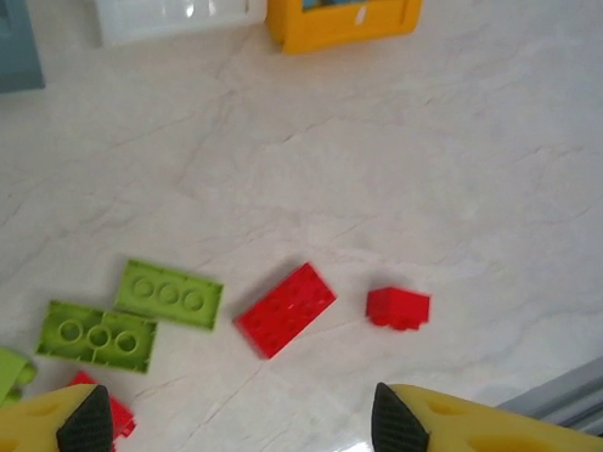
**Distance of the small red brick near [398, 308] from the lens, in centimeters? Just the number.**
31.6

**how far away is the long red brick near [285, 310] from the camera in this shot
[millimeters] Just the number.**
308

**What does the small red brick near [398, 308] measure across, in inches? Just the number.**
1.6

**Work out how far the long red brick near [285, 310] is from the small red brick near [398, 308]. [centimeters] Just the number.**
7.6

